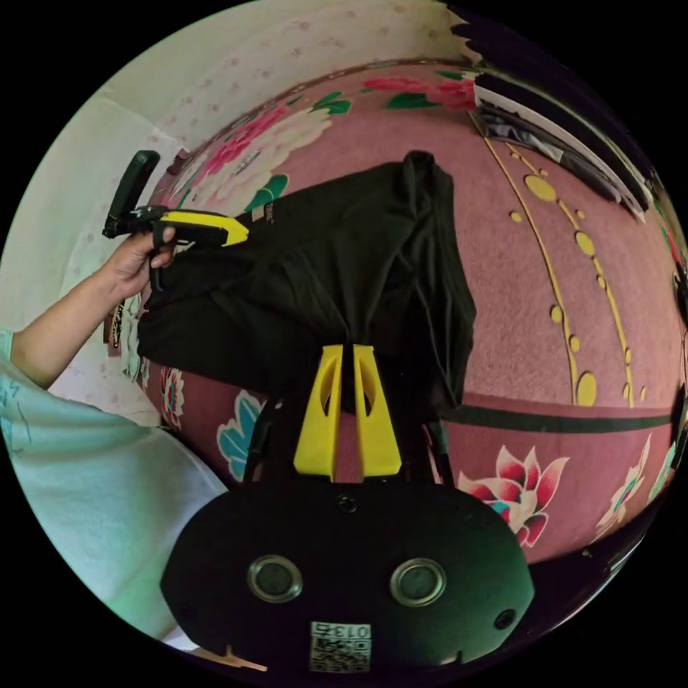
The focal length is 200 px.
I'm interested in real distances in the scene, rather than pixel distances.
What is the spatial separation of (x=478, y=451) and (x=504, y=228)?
26.4cm

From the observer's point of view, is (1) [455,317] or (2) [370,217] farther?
(2) [370,217]

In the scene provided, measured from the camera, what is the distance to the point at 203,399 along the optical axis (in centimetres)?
32.2

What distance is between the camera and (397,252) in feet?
0.697

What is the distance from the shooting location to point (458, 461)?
0.169 metres

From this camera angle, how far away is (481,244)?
0.186 metres

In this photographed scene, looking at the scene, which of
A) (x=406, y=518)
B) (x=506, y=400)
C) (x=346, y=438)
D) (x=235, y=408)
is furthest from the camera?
(x=235, y=408)

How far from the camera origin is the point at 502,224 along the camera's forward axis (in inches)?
6.96

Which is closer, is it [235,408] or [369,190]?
[369,190]

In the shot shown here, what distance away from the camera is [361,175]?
9.85 inches

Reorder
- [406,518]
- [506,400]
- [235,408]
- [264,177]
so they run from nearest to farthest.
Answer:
1. [406,518]
2. [506,400]
3. [235,408]
4. [264,177]

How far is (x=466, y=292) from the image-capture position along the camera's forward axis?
186 millimetres

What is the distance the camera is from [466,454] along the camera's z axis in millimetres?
167

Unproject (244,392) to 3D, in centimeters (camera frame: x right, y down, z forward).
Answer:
(-15.3, 6.5, 27.8)

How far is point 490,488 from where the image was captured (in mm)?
150

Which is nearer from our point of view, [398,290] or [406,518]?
[406,518]

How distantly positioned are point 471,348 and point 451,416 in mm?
71

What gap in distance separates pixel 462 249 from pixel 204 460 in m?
0.562

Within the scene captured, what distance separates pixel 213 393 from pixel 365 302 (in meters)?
0.305

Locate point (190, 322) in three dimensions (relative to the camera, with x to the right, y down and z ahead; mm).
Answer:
(-330, -56, 349)

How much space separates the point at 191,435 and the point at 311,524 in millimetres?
460

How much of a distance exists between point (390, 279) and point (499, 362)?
147 mm

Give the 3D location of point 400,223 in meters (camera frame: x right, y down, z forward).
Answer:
(0.068, -0.157, 0.216)
